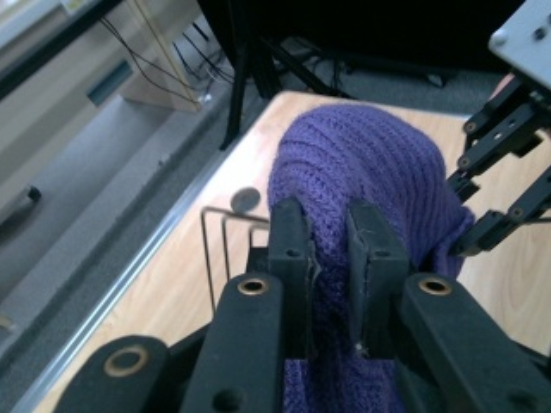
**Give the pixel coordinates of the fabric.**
(x=331, y=250)

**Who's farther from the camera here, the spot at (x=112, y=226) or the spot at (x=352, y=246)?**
Probably the spot at (x=112, y=226).

